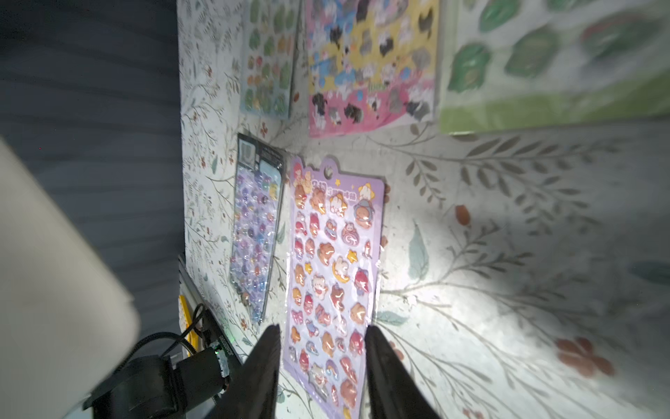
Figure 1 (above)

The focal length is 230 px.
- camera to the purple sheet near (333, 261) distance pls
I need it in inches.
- Depth: 7.1 inches.
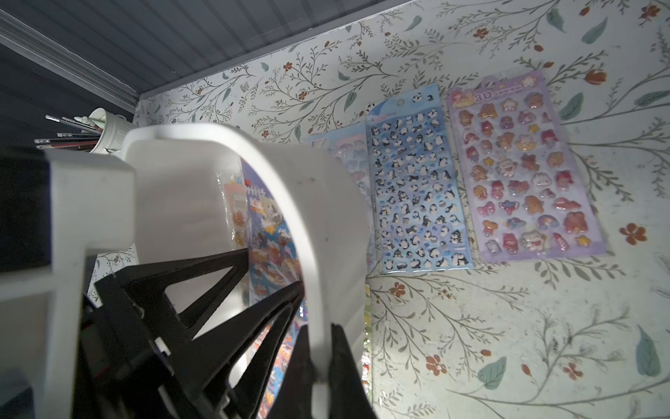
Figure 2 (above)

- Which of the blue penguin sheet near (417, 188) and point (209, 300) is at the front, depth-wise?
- Point (209, 300) is closest.
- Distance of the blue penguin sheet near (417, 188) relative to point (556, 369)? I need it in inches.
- The distance is about 7.8 inches.
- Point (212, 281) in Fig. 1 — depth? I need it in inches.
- Close to 15.8 inches.
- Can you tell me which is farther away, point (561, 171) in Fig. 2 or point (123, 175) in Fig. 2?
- Point (561, 171) in Fig. 2 is further away.
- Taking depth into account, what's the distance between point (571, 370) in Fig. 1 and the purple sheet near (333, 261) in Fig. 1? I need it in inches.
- It comes to 5.0 inches.
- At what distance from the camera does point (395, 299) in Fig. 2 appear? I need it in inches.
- Close to 10.8 inches.
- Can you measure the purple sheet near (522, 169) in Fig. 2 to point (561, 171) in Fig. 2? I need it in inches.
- Best guess: 1.2 inches.
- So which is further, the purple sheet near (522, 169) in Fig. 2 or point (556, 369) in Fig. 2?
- The purple sheet near (522, 169) in Fig. 2 is farther.
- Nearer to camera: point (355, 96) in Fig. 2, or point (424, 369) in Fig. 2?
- The nearer one is point (424, 369) in Fig. 2.
